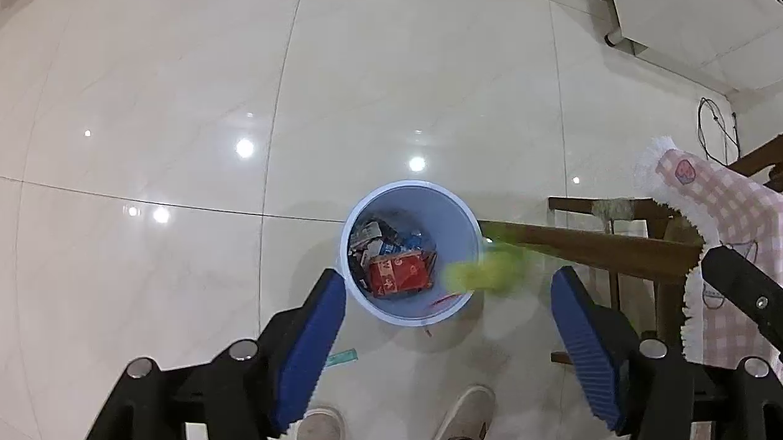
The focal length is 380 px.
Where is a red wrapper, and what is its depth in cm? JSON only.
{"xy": [395, 274], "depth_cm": 76.0}
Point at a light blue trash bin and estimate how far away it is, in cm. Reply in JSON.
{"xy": [423, 206], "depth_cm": 74.0}
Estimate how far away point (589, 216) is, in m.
1.065
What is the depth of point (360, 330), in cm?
80.2
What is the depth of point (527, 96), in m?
1.077
